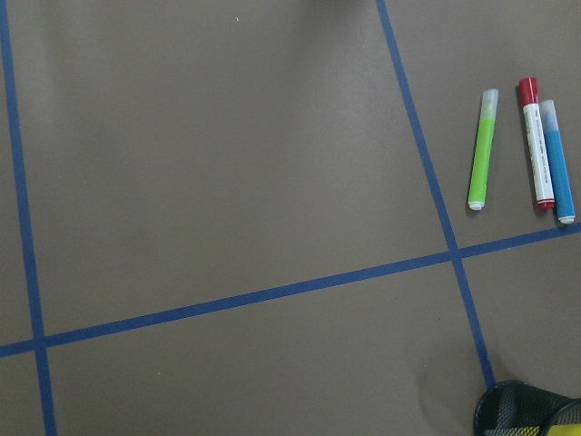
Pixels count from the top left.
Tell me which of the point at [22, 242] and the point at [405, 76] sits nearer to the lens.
point at [22, 242]
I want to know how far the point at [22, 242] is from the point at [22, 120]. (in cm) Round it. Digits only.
12
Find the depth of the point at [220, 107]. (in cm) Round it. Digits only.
43
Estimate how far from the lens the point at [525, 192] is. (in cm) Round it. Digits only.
44
